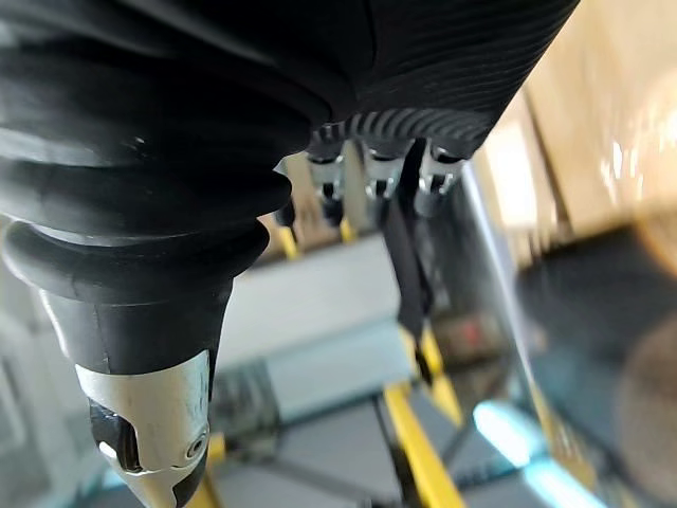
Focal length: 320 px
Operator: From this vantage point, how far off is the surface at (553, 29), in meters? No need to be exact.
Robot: Seen from the camera, the surface at (553, 29) lies at a depth of 0.07 m.
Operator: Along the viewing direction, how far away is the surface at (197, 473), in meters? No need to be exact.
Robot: The z-distance from the camera to the surface at (197, 473) is 0.11 m.
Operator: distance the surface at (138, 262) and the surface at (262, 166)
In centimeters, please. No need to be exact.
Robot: The surface at (138, 262) and the surface at (262, 166) sit about 3 cm from each other.
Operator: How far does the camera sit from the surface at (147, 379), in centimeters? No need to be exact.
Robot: The distance from the camera to the surface at (147, 379) is 7 cm.
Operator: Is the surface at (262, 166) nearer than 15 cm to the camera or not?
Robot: Yes
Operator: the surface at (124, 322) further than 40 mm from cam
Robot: Yes
